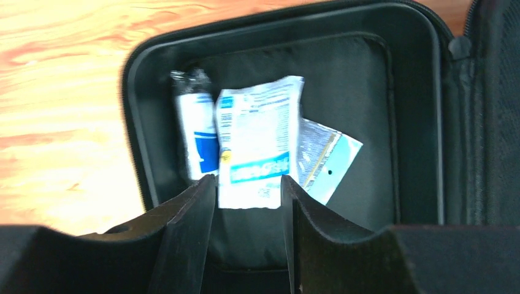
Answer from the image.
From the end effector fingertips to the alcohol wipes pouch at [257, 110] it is 9.6 centimetres.
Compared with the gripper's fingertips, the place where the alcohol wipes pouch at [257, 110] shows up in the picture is higher.
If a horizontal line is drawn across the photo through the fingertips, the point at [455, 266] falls below it.
